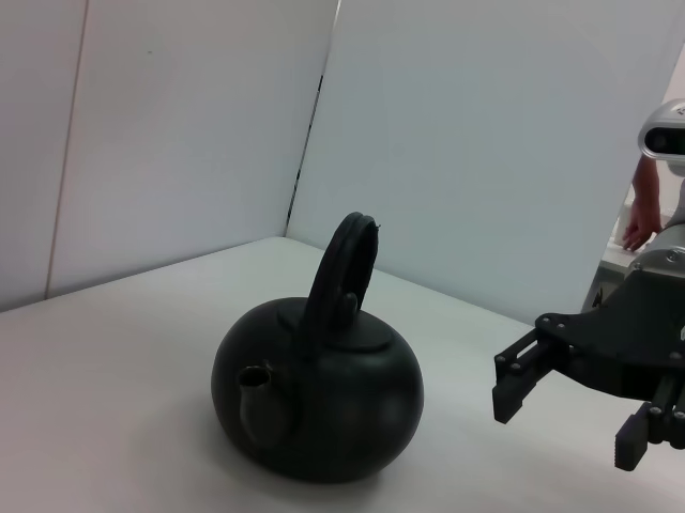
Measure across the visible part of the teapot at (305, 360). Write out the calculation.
True size ≈ 12.3 cm
Edge pixels: (211, 389), (398, 333)
Size in the image = √((398 − 211)² + (389 − 333)²) = 195 px
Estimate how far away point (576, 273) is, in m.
0.79
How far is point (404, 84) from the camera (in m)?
0.82
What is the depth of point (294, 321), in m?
0.40
